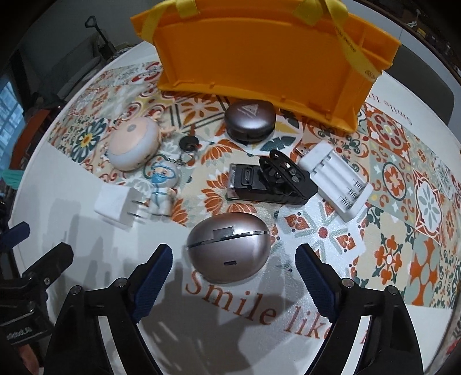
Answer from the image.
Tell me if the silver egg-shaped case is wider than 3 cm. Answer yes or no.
Yes

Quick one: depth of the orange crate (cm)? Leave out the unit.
14.2

